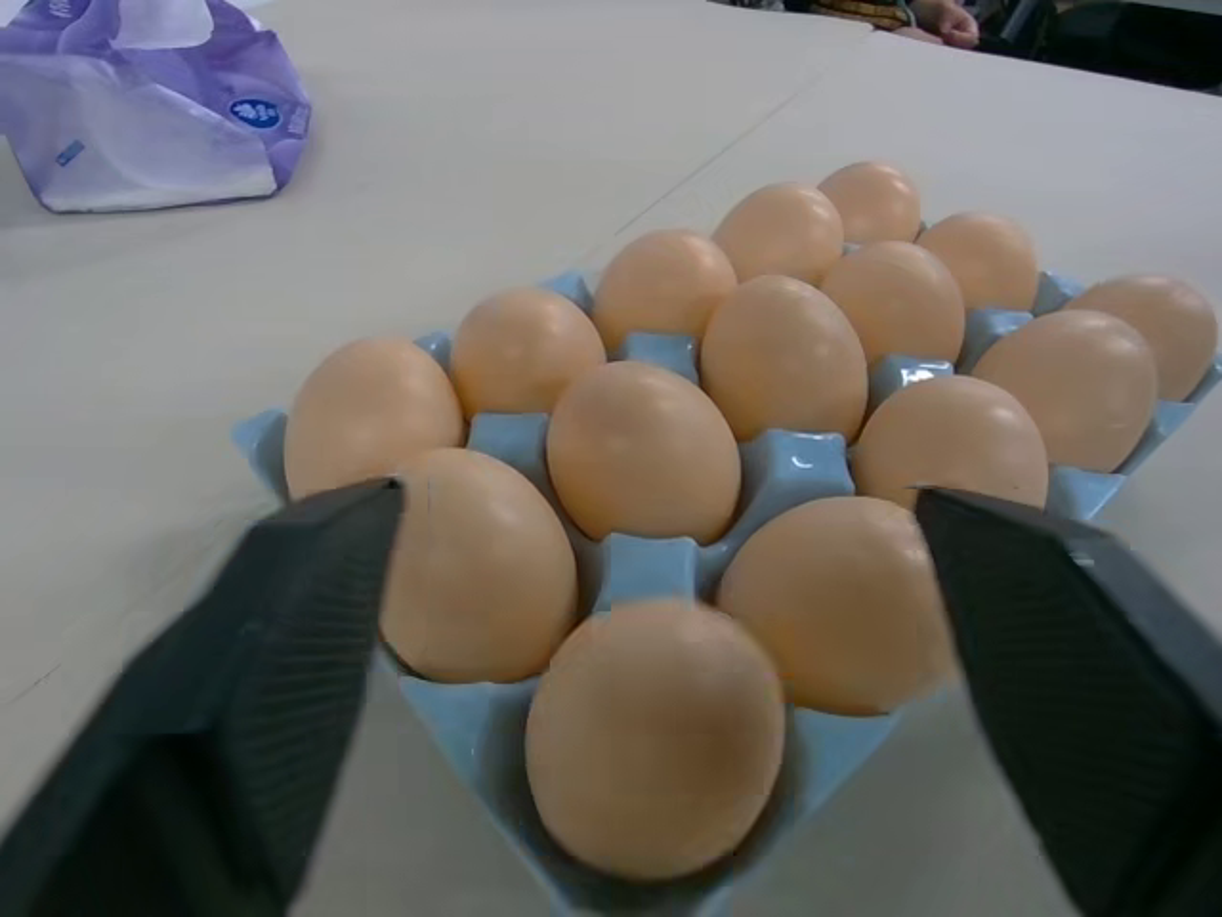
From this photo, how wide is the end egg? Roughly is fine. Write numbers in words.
Four centimetres.
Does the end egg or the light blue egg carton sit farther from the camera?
The light blue egg carton.
